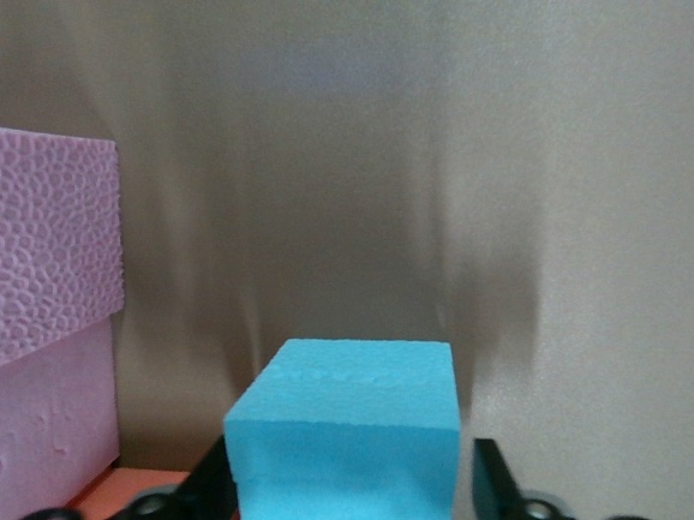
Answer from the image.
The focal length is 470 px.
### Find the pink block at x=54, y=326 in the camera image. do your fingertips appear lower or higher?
lower

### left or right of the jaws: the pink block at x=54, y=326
left

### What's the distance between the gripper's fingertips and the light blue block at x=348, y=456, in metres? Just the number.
0.056

